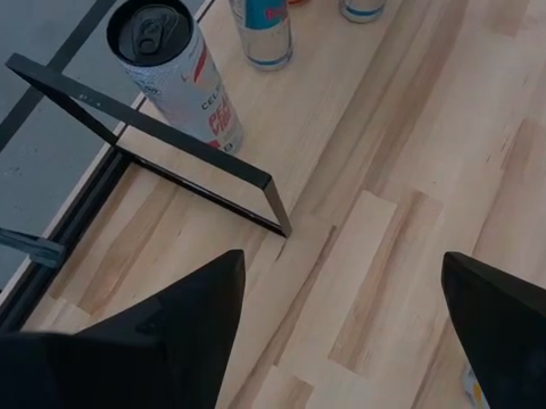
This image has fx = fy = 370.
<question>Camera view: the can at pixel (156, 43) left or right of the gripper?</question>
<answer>left</answer>
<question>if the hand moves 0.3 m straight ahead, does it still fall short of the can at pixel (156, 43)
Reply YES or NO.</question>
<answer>NO</answer>
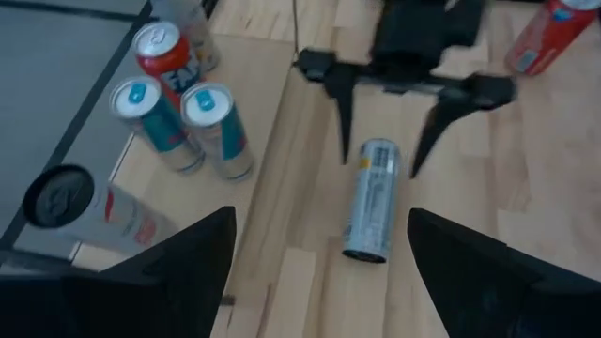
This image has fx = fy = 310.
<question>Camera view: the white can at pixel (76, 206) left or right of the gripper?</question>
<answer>left</answer>
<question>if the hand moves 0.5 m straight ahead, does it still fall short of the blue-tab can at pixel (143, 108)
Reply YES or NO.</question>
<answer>NO</answer>
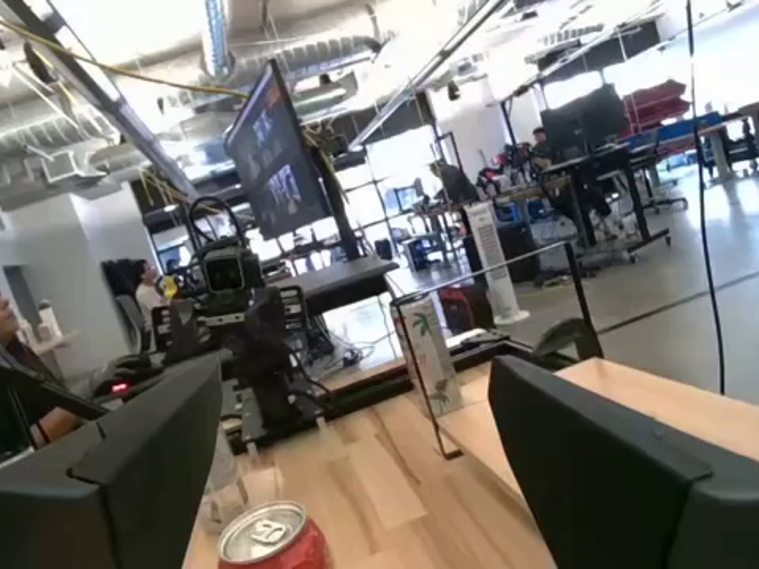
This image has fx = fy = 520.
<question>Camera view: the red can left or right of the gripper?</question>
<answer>left</answer>
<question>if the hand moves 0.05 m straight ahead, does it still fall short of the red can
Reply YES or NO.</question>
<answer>YES</answer>
